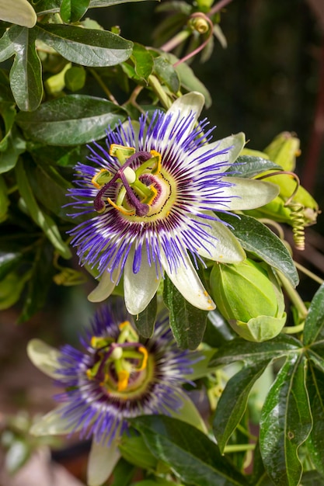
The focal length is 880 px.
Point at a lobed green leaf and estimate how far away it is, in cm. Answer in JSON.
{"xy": [71, 120], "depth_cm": 31.2}
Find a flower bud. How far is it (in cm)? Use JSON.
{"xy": [249, 299], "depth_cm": 29.9}
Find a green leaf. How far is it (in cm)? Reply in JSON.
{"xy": [188, 451], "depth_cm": 34.2}
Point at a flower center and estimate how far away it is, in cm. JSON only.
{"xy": [134, 185], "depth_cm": 30.9}
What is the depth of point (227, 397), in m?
0.317
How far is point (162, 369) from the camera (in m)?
0.393
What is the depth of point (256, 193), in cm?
29.9
